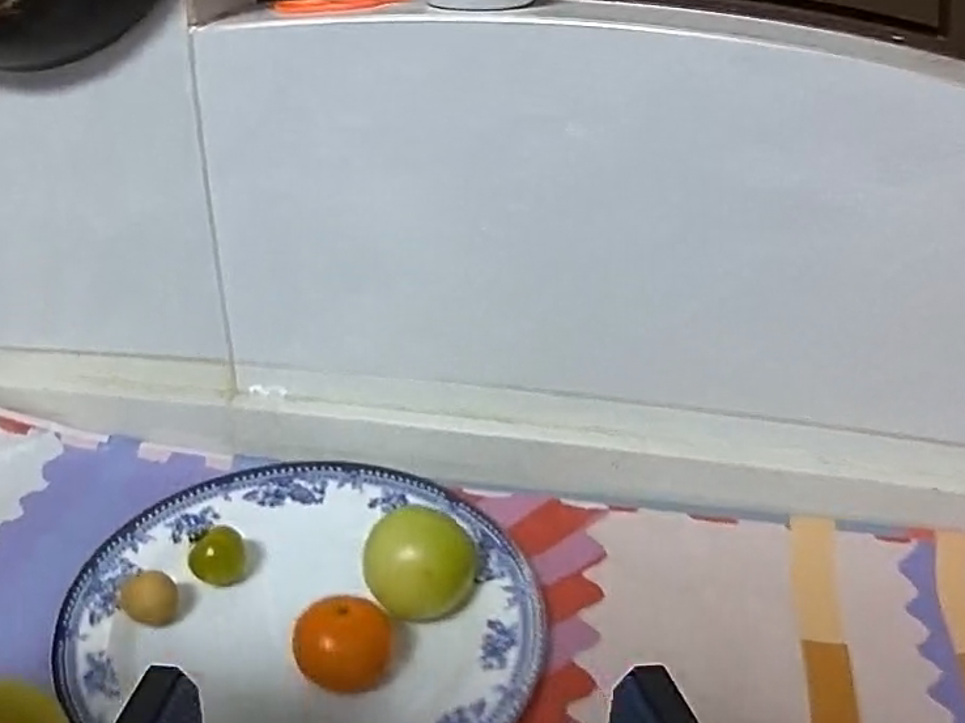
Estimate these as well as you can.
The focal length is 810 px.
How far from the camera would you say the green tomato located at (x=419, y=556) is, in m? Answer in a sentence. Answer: The estimated depth of the green tomato located at (x=419, y=556) from the camera is 0.336 m.
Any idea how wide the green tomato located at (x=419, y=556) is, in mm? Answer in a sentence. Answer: For the green tomato located at (x=419, y=556), the width is 48 mm.
